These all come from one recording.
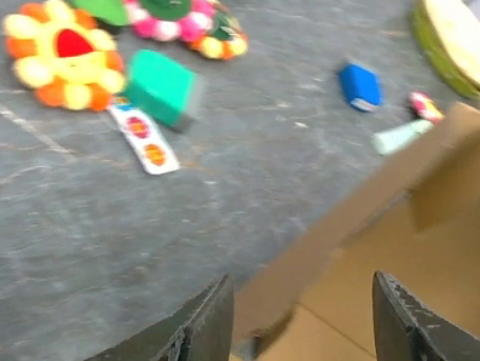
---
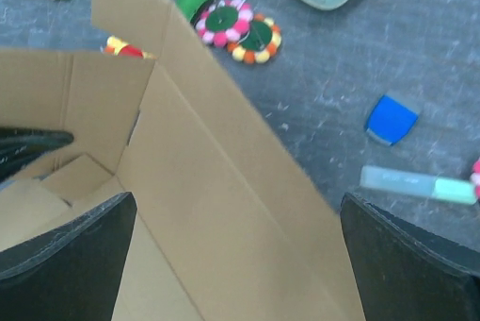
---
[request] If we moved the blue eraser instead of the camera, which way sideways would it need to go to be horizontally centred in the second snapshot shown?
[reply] Left.
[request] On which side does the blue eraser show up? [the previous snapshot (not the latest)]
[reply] Right.
